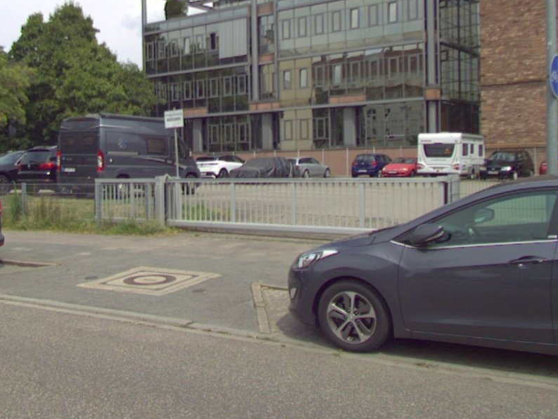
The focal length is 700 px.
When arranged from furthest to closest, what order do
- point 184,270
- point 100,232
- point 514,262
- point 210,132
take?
point 210,132, point 100,232, point 184,270, point 514,262

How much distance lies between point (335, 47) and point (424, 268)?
1884 inches

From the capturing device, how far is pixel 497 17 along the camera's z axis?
47.1 metres

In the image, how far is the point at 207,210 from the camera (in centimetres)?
1486

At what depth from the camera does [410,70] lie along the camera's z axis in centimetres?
4979

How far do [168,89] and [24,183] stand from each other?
45.9m

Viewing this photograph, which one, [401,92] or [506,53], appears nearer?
[506,53]

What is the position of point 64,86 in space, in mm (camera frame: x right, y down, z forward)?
(-16877, -9341, 53129)

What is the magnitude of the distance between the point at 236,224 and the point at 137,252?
144 inches

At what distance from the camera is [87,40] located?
5918 centimetres

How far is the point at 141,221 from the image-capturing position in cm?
1442

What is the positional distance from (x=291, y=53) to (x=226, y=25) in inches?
262

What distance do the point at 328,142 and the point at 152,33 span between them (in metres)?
24.2

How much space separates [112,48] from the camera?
193ft

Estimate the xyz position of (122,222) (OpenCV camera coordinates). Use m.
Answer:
(-3.33, 0.27, 14.65)

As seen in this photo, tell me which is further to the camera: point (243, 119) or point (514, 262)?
point (243, 119)

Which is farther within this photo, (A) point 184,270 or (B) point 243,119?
(B) point 243,119

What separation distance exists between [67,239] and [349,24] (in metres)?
42.1

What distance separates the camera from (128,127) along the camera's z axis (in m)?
21.3

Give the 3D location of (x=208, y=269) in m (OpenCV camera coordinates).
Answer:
(-0.96, 0.78, 9.45)

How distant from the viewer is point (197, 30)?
58.8 metres

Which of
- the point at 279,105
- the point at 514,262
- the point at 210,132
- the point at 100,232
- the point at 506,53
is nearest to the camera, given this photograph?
the point at 514,262

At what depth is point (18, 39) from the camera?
56739 mm
